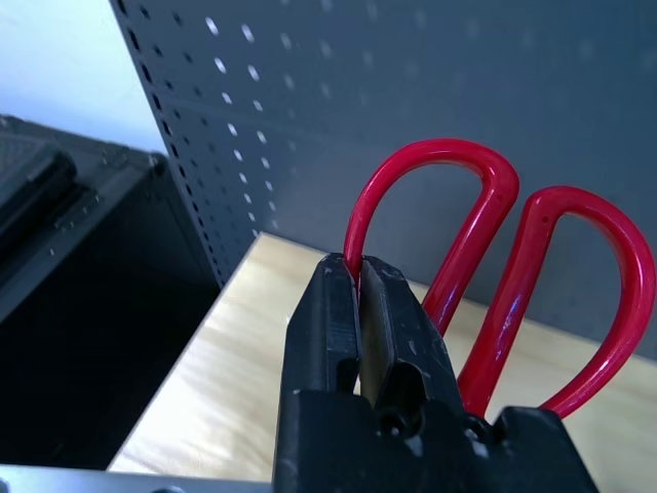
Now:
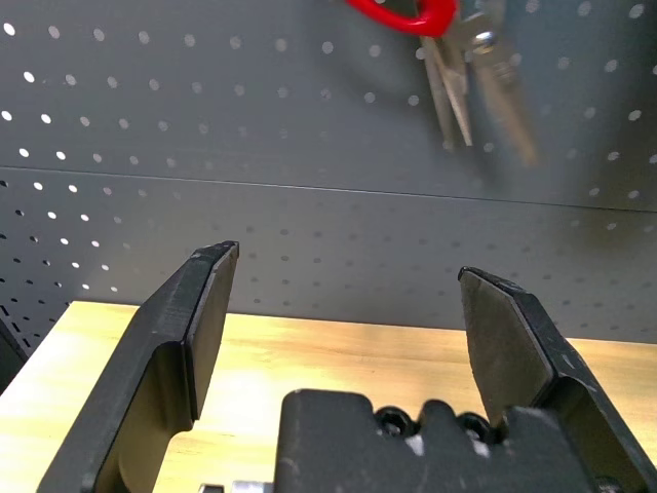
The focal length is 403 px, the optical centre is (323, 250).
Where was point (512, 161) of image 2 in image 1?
out of view
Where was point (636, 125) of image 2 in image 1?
out of view
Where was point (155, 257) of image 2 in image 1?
[348, 216]
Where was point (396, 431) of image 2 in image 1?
on the gripper
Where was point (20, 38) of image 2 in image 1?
out of view
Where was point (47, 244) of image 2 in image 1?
[250, 184]
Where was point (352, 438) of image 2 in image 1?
on the gripper
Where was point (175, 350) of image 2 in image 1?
on the gripper
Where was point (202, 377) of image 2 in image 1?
on the gripper
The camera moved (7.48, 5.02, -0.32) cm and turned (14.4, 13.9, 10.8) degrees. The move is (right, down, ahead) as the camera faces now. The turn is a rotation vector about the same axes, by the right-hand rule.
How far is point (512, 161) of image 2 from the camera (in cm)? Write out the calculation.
Match in image 1: out of view, so can't triangulate
Depth ~ 23.6 cm
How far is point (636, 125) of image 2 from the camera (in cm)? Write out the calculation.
Match in image 1: out of view, so can't triangulate
Depth ~ 21.8 cm
